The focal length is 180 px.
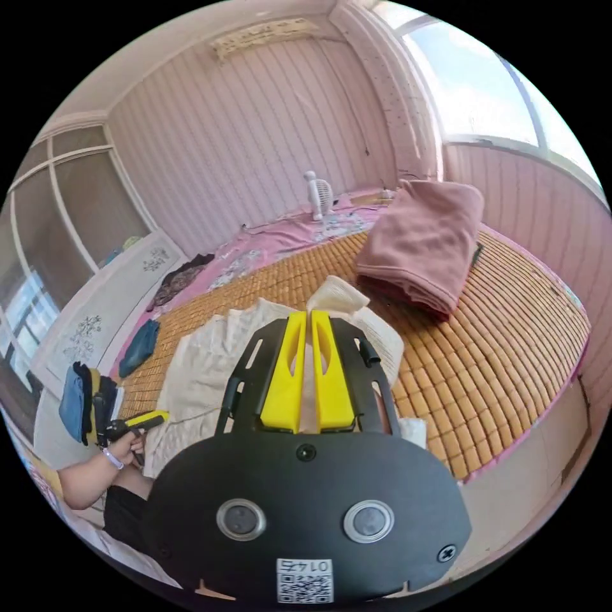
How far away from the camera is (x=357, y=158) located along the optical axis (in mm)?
1261

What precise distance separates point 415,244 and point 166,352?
0.869 m

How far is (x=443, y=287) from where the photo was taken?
240 millimetres

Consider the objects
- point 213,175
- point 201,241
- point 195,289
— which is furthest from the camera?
point 201,241

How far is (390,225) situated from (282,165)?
154.1 centimetres

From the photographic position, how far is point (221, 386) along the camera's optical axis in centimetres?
37.3

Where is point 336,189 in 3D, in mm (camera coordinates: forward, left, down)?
(1482, -284, -1179)

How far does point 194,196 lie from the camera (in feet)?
4.396

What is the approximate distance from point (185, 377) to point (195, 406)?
12.5 centimetres

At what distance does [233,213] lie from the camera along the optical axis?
1539mm

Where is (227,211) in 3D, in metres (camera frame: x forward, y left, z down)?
(1.512, 0.790, -0.997)

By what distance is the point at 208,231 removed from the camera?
1.604 meters

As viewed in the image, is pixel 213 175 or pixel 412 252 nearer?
pixel 412 252

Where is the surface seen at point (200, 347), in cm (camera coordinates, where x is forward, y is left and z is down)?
(51.2, 34.6, 11.5)

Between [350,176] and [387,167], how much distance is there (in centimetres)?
40.4

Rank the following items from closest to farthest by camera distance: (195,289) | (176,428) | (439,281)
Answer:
(439,281), (176,428), (195,289)

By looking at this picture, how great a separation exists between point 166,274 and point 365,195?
1.909 m

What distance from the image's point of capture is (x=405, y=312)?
345 millimetres

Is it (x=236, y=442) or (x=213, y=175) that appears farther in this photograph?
(x=213, y=175)

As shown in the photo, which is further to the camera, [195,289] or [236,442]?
[195,289]

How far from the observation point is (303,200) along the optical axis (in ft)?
5.050

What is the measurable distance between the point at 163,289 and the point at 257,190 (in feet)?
3.929

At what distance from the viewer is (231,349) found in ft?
1.530
